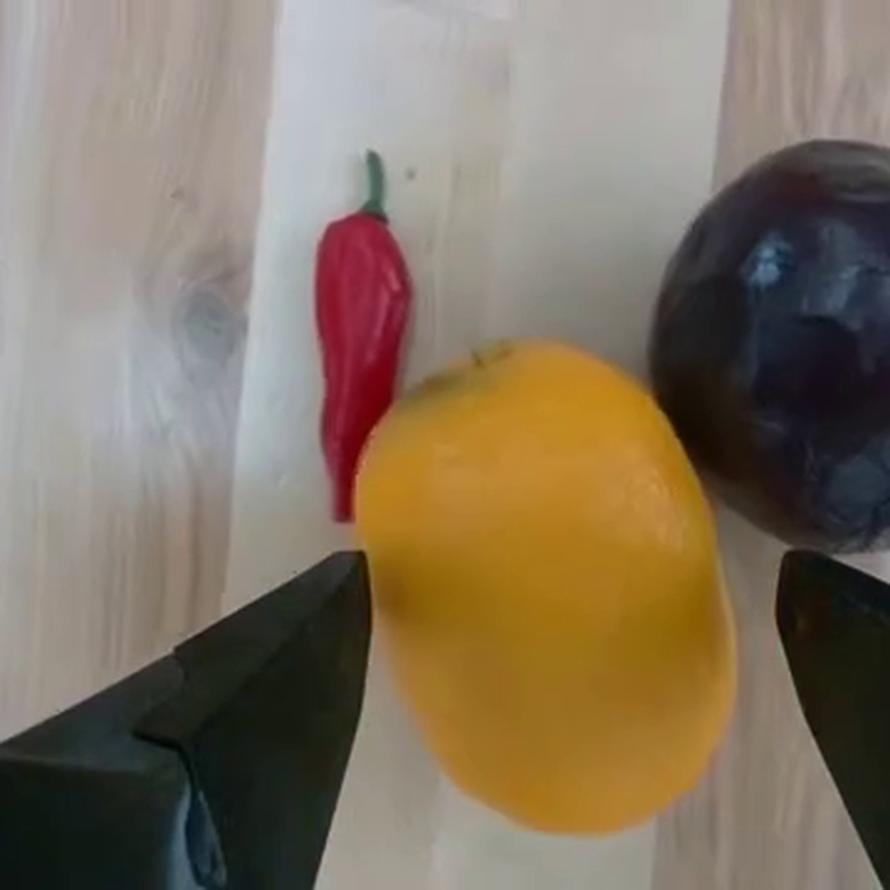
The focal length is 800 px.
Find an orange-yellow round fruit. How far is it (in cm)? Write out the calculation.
Pixel: (545, 582)
Edge pixels: (498, 345), (596, 834)
Size in the image = √((596 - 498)² + (834 - 345)²) = 499 px
Real size ≈ 7.3 cm
Distance from the camera = focal length · real size / size in the image = 800 · 7.3 / 499 = 11.7 cm
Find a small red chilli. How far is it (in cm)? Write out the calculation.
Pixel: (362, 322)
Edge pixels: (317, 337), (404, 337)
Size in the image = 404 - 317 = 87 px
Real size ≈ 1.6 cm
Distance from the camera = focal length · real size / size in the image = 800 · 1.6 / 87 = 14.7 cm
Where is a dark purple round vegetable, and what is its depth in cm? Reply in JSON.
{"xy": [854, 334], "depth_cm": 11.1}
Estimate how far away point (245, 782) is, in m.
0.068
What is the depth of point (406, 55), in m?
0.151
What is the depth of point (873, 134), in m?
0.166
